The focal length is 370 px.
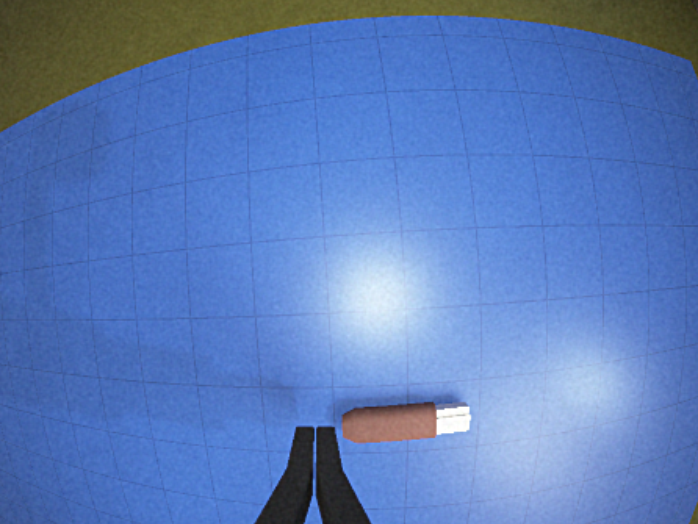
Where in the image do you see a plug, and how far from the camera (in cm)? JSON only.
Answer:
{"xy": [404, 421], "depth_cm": 14.5}

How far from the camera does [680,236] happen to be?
14.9 cm

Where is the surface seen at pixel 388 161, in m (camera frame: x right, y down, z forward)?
(0.018, -0.045, 0.161)

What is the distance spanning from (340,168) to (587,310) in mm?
137

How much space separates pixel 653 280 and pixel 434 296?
12.7cm

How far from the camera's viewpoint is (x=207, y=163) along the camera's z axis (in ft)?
0.549

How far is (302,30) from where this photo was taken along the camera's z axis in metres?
0.167

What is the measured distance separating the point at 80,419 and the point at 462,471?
0.734ft

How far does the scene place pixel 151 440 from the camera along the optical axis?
6.46 inches

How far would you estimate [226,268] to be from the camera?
0.539 ft

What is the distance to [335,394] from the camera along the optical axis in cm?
15.9

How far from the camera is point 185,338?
16.5 centimetres

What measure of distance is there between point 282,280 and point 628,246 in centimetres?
17.6

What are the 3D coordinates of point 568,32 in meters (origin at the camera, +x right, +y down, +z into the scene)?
(0.130, -0.134, 0.157)

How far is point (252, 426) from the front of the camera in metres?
0.161
